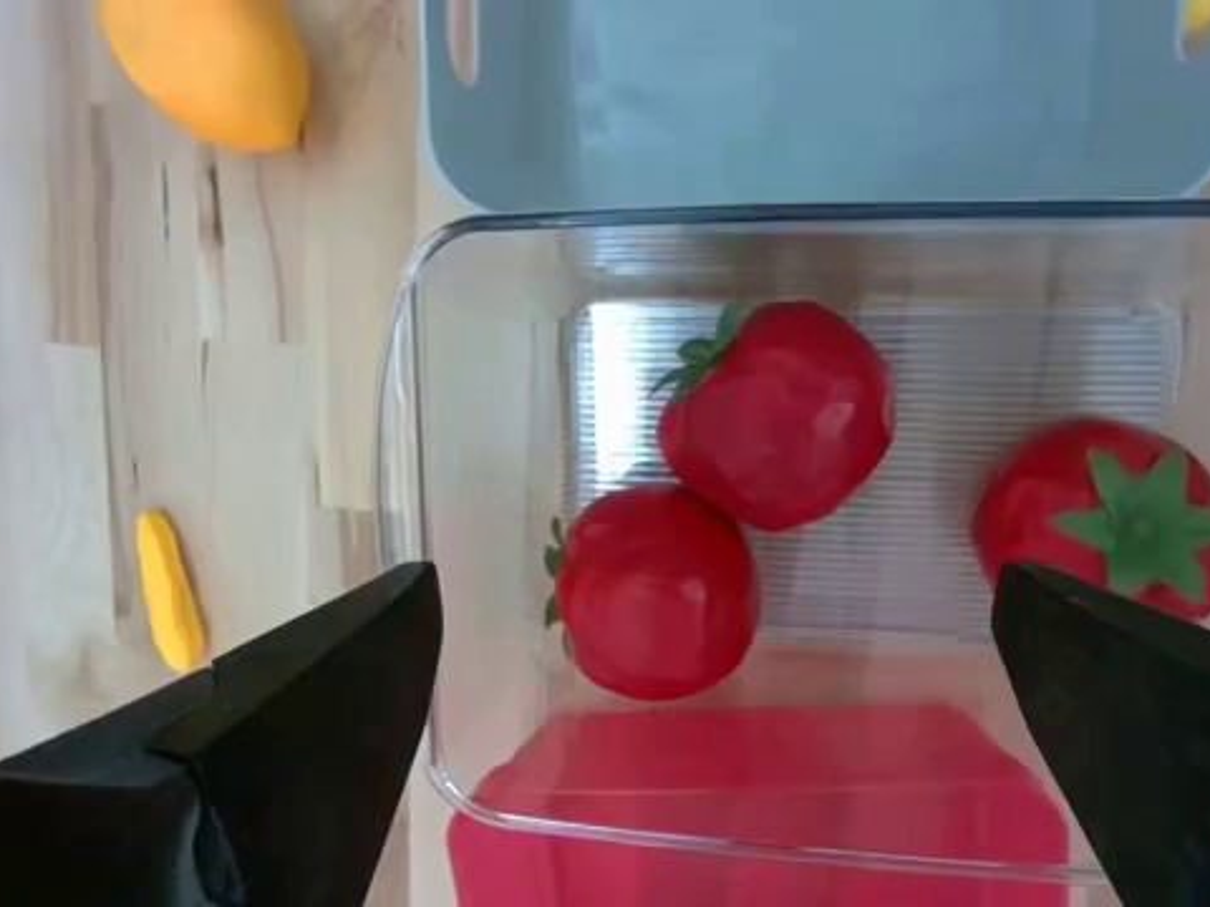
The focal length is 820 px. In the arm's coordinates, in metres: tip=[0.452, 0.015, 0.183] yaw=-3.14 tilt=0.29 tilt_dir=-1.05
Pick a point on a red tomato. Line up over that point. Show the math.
Red tomato: pixel (777, 414)
Going straight down, the gripper lands at: (746, 488)
Offset right in the image ≈ 0.009 m
Offset up in the image ≈ 0.021 m
Image right, in the arm's axes = (cos(yaw), sin(yaw)) = (cos(-3.14), sin(-3.14)) = (-1.000, -0.002)
Image up, in the arm's axes = (-sin(yaw), cos(yaw)) = (0.002, -1.000)
Move = offset right × image right + offset up × image up = 0.009 × (-1.000, -0.002) + 0.021 × (0.002, -1.000) = (-0.009, -0.021) m
Target = tip + move = (0.452, 0.015) + (-0.009, -0.021) = (0.443, -0.006) m
Length of the move = √((-0.009)² + (-0.021)²) = 0.023 m
Lined up to begin with (within 0.02 m)? 0.023 ≥ 0.02, so no
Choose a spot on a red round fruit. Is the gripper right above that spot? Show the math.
Red round fruit: pixel (654, 578)
Going straight down, the gripper lands at: (746, 488)
Offset right in the image ≈ -0.026 m
Offset up in the image ≈ -0.026 m
Image right, in the arm's axes = (cos(yaw), sin(yaw)) = (cos(-3.14), sin(-3.14)) = (-1.000, -0.002)
Image up, in the arm's axes = (-sin(yaw), cos(yaw)) = (0.002, -1.000)
Move = offset right × image right + offset up × image up = -0.026 × (-1.000, -0.002) + (-0.026) × (0.002, -1.000) = (0.026, 0.026) m
Target = tip + move = (0.452, 0.015) + (0.026, 0.026) = (0.478, 0.041) m
Length of the move = √(0.026² + 0.026²) = 0.037 m
Lined up (within 0.02 m)? 0.037 ≥ 0.02, so no
